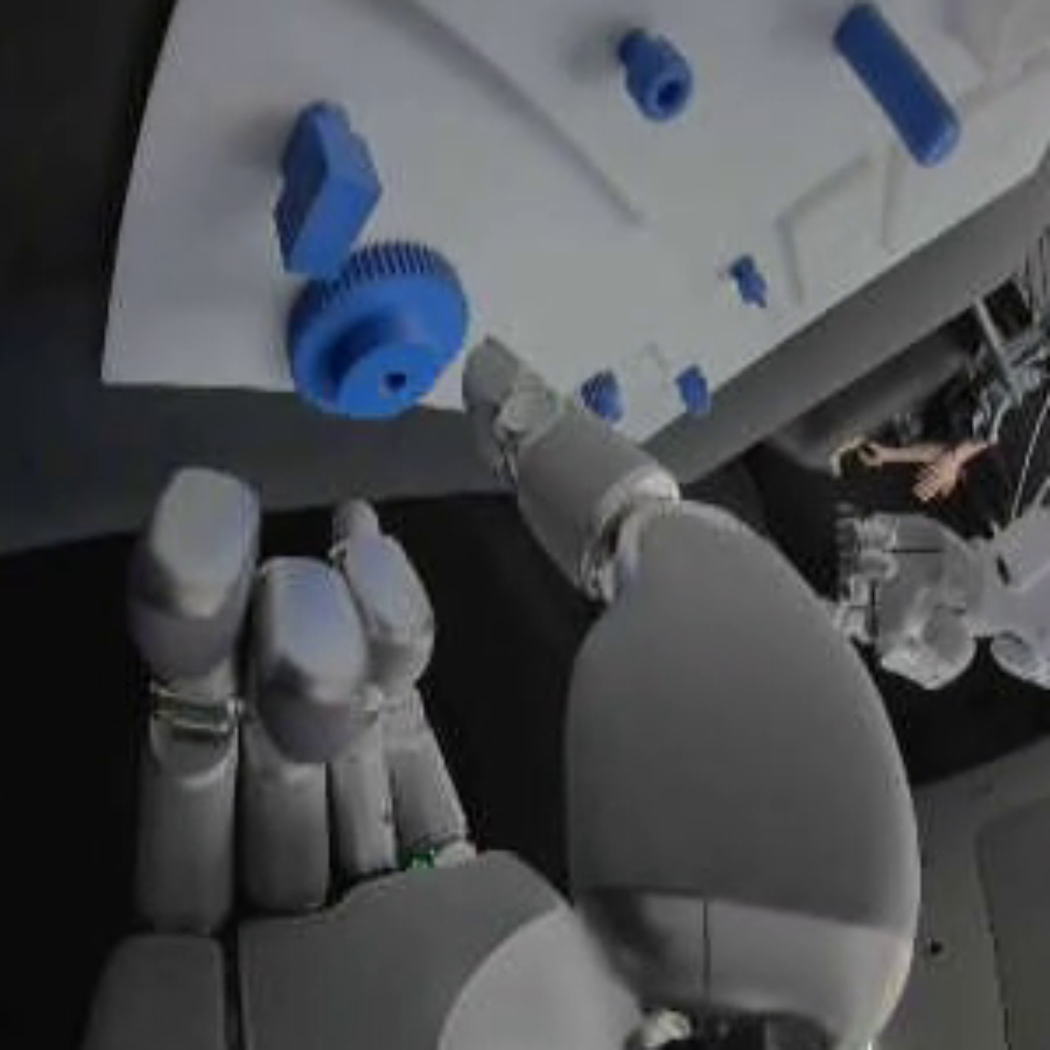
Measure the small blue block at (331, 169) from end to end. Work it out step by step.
True span ~ 3.0 cm
Endpoints: (317, 277), (339, 111)
Apparent span = sqrt((339 - 317)**2 + (277 - 111)**2) = 167 px
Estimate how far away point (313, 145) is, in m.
0.074
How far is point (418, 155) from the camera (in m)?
0.100
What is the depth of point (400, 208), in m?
0.113
